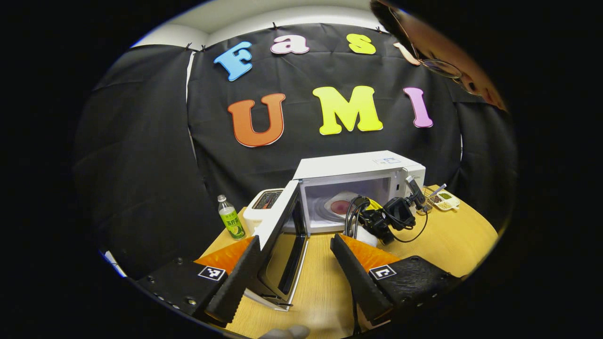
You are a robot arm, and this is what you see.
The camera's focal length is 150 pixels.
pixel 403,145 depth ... 670 millimetres
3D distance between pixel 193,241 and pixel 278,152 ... 752 millimetres
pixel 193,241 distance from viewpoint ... 605 millimetres
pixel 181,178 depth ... 598 millimetres
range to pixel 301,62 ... 613 millimetres
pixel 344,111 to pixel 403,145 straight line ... 387 millimetres
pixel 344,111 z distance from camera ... 671 millimetres
